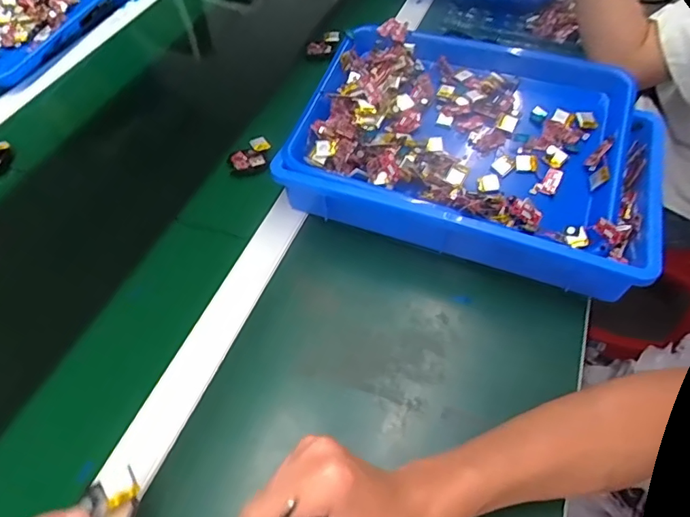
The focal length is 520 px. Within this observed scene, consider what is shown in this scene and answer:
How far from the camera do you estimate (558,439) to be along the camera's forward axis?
363 mm

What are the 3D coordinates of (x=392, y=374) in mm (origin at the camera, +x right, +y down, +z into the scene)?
(41, 101, 450)

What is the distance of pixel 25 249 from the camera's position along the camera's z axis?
2.467 ft

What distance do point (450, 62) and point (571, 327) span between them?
33.9cm

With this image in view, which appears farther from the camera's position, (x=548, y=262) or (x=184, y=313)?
(x=184, y=313)

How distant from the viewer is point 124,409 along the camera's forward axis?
58.3cm

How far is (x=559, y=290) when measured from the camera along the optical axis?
500 millimetres

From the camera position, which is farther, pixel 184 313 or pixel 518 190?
pixel 184 313

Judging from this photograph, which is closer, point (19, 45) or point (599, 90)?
point (599, 90)

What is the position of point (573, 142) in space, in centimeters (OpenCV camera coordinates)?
(24.5, -12.4, 55.6)

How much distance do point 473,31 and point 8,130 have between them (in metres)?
1.002

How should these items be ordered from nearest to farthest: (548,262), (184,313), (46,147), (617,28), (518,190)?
(548,262), (518,190), (184,313), (617,28), (46,147)

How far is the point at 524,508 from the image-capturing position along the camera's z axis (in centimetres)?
36.5

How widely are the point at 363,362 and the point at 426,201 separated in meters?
0.168

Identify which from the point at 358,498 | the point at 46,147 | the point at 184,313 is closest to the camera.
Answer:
the point at 358,498

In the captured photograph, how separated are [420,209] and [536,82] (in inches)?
9.43

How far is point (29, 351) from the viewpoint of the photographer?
2.558 ft

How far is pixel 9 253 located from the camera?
741 millimetres

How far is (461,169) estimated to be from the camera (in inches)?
21.08

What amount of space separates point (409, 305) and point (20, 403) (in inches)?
24.95

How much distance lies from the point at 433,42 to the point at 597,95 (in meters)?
0.195

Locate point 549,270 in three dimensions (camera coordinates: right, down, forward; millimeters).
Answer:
(190, 11, 483)

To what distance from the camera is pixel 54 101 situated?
3.879 feet
